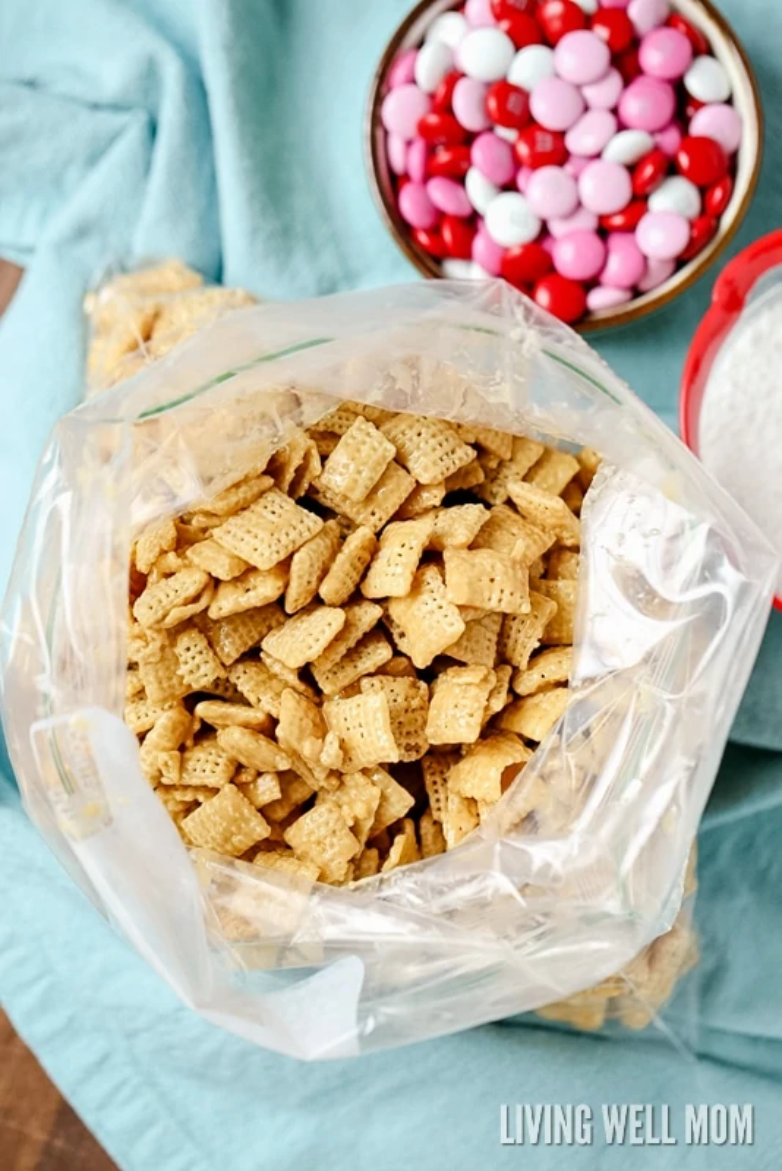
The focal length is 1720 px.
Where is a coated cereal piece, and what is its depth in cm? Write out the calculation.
Position in the image: (268, 530)
Edge pixels: (217, 540), (318, 517)
Apparent span = sqrt((318 - 217)**2 + (540 - 517)**2) = 104 px
True span ~ 2.6 cm
Depth = focal length * true span / apparent span = 1720 * 2.6 / 104 = 43.0 cm
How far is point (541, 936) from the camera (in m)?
0.413
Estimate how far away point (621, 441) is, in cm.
43.5
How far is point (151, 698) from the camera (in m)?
0.439
